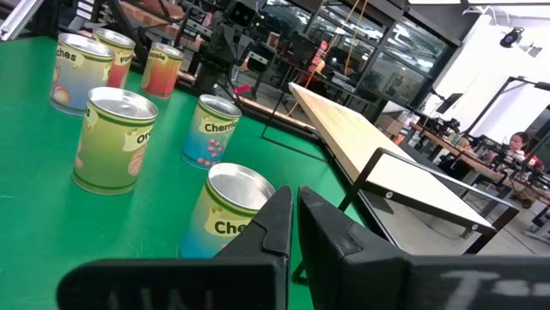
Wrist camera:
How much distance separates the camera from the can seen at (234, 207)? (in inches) ~9.1 in
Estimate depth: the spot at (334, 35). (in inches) ~188.3 in
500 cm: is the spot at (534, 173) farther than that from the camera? no
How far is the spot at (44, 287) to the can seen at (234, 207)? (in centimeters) ~15.2 cm
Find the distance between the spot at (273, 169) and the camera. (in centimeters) ~56.1 cm
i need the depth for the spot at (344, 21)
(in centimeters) ~471.6 cm
